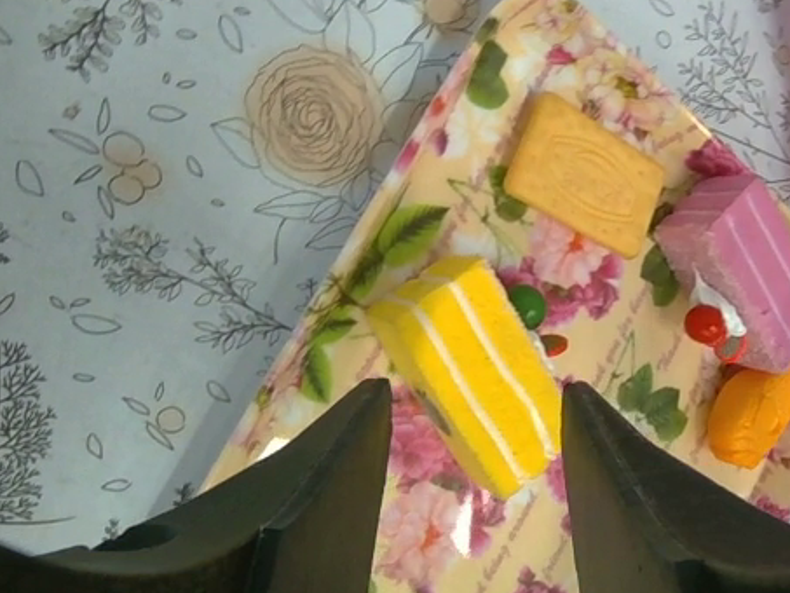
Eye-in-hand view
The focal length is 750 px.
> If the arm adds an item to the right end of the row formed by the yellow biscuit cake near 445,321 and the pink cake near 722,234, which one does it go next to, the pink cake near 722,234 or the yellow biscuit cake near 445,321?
The pink cake
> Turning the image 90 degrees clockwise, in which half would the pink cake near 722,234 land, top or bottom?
Bottom
